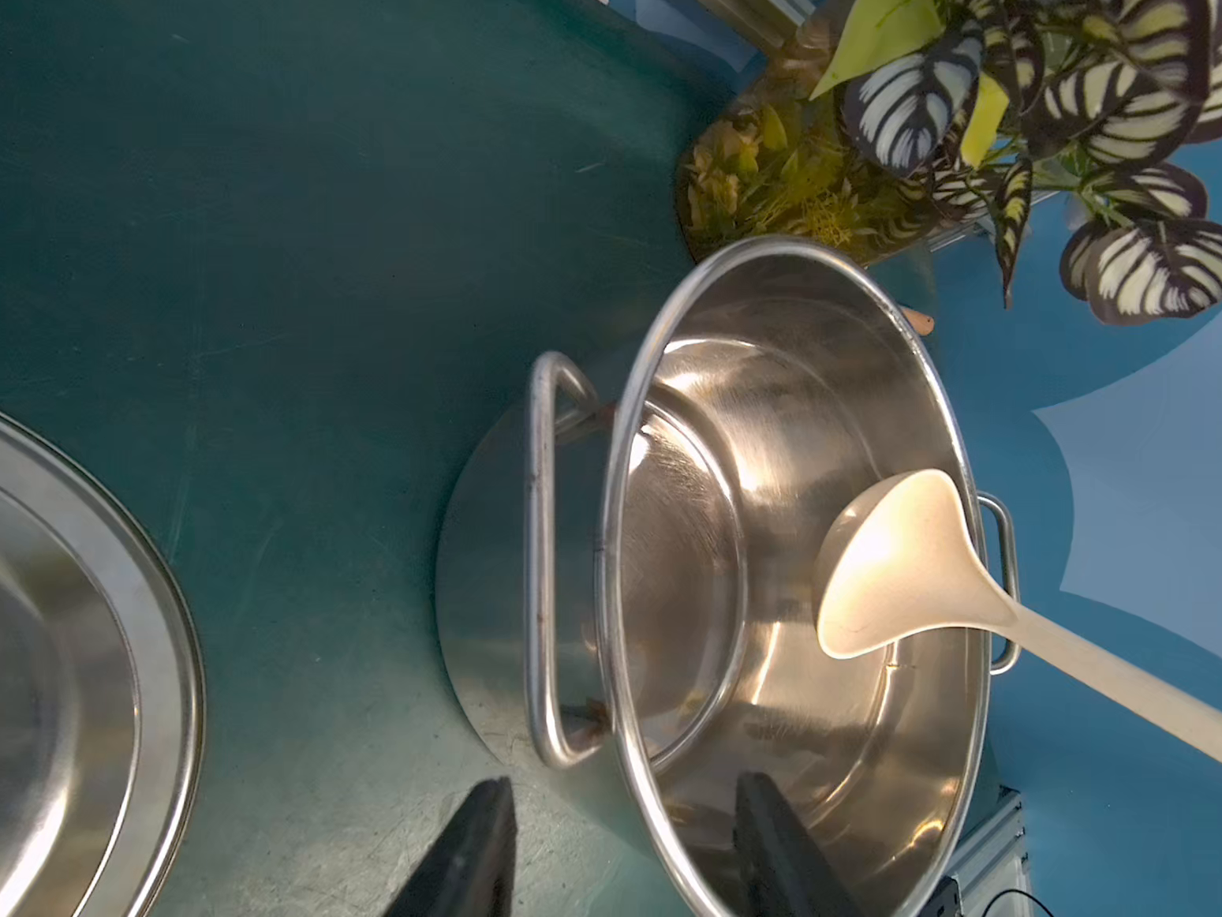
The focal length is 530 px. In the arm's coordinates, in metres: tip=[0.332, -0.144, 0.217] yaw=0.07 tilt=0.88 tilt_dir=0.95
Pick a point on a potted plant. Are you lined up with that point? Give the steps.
Potted plant: at (960, 90)
Where the gripper would land if lowered straight down: (545, 725)
Error right in the image ≈ 0.166 m
Error up in the image ≈ 0.217 m
Image right, in the arm's axes = (cos(yaw), sin(yaw)) = (cos(0.07), sin(0.07)) = (0.998, 0.070)
Image up, in the arm's axes = (-sin(yaw), cos(yaw)) = (-0.070, 0.998)
Move = error right × image right + error up × image up = 0.166 × (0.998, 0.070) + 0.217 × (-0.070, 0.998) = (0.150, 0.228) m
Goal = tip + move = (0.332, -0.144) + (0.150, 0.228) = (0.482, 0.084) m
Distance to move = √(0.150² + 0.228²) = 0.273 m
Lined up (within 0.02 m)? 0.273 ≥ 0.02, so no
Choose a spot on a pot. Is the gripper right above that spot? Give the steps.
Pot: at (597, 576)
Where the gripper would land if lowered straight down: (545, 725)
Error right in the image ≈ 0.019 m
Error up in the image ≈ 0.031 m
Image right, in the arm's axes = (cos(yaw), sin(yaw)) = (cos(0.07), sin(0.07)) = (0.998, 0.070)
Image up, in the arm's axes = (-sin(yaw), cos(yaw)) = (-0.070, 0.998)
Move = error right × image right + error up × image up = 0.019 × (0.998, 0.070) + 0.031 × (-0.070, 0.998) = (0.017, 0.032) m
Goal = tip + move = (0.332, -0.144) + (0.017, 0.032) = (0.349, -0.112) m
Distance to move = √(0.017² + 0.032²) = 0.036 m
Lined up (within 0.02 m)? 0.036 ≥ 0.02, so no
